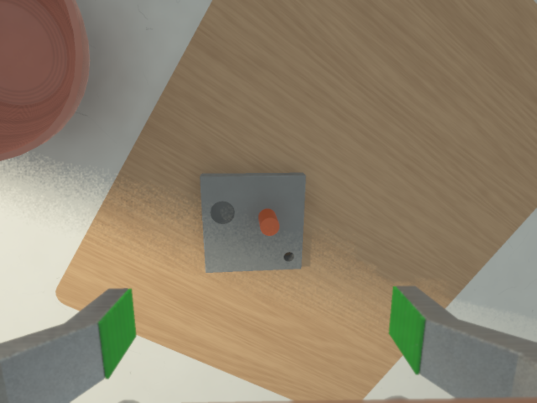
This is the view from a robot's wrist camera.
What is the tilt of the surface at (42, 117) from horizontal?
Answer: 49 degrees
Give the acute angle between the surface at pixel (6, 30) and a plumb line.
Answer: 90 degrees
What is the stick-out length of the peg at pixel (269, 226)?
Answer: 0.018 m
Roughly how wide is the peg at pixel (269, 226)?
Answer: 0.012 m
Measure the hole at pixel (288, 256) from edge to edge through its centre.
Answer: 0.008 m
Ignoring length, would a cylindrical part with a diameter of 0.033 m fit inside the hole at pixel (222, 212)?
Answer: nope
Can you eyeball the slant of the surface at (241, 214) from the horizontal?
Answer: 0 degrees
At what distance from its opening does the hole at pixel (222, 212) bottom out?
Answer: 0.007 m
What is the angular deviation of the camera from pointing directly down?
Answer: 18 degrees
